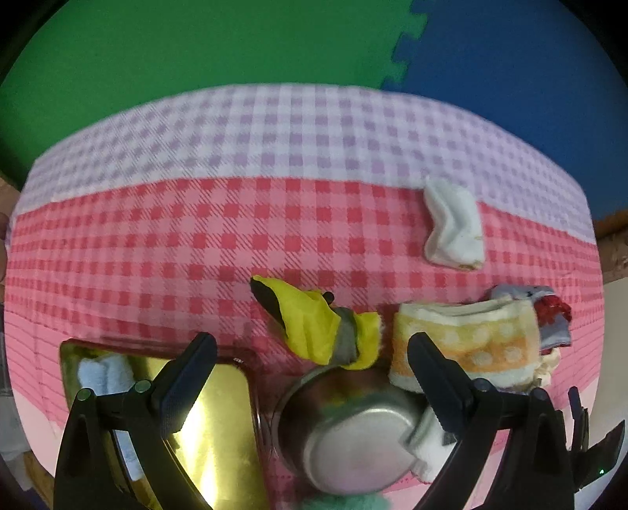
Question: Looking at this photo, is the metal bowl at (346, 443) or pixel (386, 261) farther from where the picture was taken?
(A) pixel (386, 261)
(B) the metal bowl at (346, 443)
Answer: A

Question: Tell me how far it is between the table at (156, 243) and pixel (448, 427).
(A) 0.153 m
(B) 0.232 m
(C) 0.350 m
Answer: B

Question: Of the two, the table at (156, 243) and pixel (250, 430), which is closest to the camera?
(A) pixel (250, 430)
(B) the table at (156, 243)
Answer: A

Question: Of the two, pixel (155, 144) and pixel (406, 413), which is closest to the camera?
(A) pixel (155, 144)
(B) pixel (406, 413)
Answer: B

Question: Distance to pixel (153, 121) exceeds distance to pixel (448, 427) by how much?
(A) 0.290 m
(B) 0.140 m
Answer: B

